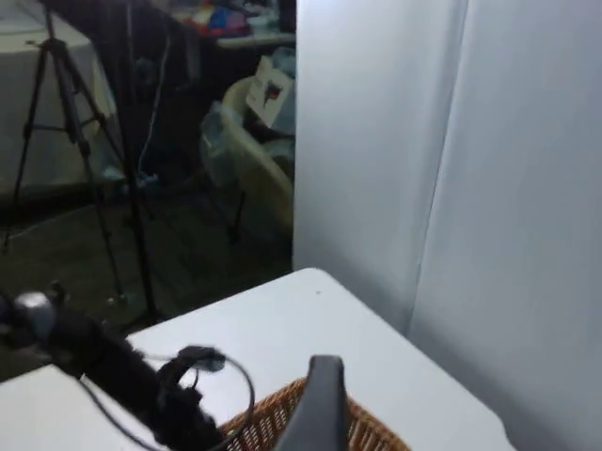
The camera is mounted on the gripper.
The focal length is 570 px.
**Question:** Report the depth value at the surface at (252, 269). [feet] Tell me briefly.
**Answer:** Roughly 8.4 feet from the viewpoint.

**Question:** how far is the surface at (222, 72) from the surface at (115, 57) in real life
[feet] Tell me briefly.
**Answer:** 4.7 feet

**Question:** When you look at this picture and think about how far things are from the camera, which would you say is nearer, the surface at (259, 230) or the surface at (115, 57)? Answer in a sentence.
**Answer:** The surface at (115, 57) is in front.

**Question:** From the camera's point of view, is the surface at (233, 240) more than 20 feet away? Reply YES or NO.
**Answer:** NO

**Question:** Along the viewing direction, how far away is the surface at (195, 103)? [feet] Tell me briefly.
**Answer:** 10.7 feet.

